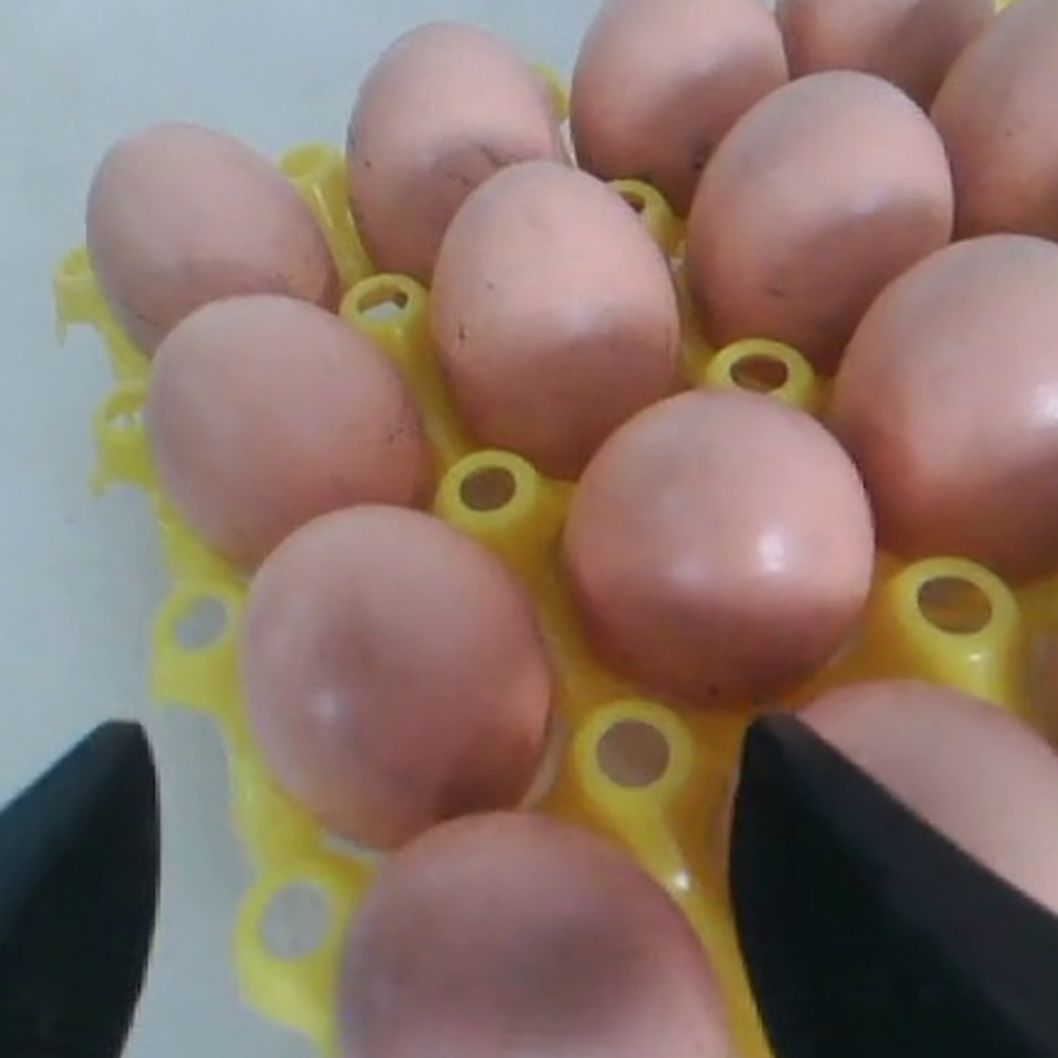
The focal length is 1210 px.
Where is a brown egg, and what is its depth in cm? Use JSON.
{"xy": [524, 977], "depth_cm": 11.7}
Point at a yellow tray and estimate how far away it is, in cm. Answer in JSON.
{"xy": [644, 773], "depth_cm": 16.3}
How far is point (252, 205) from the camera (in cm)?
21.4
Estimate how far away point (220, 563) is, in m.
0.20
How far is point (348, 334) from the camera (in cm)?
19.0
